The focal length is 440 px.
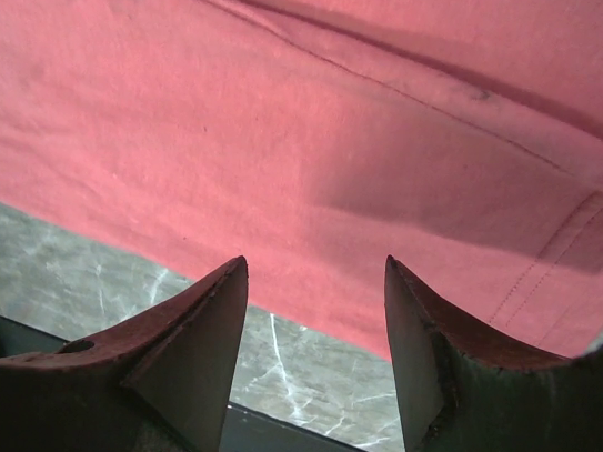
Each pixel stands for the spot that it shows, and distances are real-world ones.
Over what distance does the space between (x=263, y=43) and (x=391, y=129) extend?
52mm

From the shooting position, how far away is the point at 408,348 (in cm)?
10.0

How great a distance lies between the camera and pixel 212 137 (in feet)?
0.579

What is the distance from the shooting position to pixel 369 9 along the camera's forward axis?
127mm

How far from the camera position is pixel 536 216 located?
0.483 feet

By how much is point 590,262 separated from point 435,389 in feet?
0.369

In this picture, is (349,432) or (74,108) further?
(349,432)

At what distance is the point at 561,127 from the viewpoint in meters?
0.127

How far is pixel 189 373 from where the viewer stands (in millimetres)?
92

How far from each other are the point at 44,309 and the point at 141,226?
157 millimetres

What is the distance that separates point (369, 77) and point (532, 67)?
0.049 metres

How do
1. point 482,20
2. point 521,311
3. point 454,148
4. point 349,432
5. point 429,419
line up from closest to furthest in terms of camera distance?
point 429,419
point 482,20
point 454,148
point 521,311
point 349,432

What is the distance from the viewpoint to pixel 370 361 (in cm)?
22.9

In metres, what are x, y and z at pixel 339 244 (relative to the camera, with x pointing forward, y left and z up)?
(0.187, -0.016, -0.008)

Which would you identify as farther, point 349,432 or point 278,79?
point 349,432

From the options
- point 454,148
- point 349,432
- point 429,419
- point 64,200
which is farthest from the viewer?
point 349,432

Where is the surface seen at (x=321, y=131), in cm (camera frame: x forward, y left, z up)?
(15.8, -0.7, 3.4)

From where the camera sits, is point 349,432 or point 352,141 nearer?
point 352,141

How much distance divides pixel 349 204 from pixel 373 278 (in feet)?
0.128

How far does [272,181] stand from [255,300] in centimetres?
7.7

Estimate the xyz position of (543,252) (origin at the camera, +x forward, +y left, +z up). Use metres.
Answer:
(0.154, -0.089, -0.010)

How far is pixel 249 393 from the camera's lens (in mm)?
294

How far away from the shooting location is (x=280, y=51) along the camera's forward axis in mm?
145
